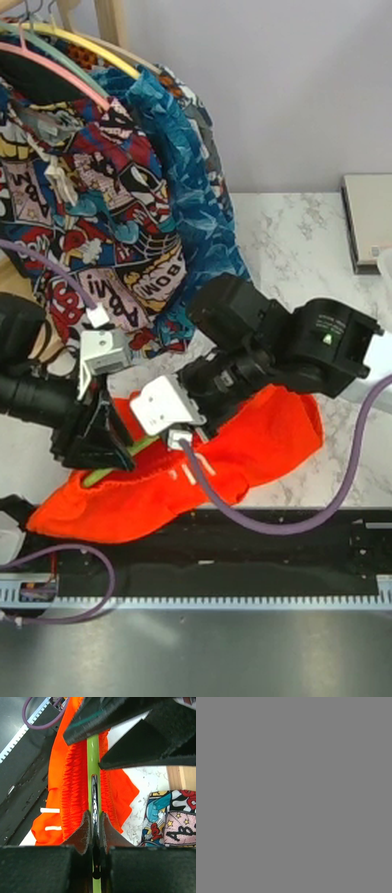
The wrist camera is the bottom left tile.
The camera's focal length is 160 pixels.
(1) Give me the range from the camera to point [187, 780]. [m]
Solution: 0.540m
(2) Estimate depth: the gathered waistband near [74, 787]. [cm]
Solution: 21.4cm
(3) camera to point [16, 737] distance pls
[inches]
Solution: 14.9in
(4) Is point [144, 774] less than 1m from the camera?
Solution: Yes
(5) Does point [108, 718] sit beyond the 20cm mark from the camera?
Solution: No
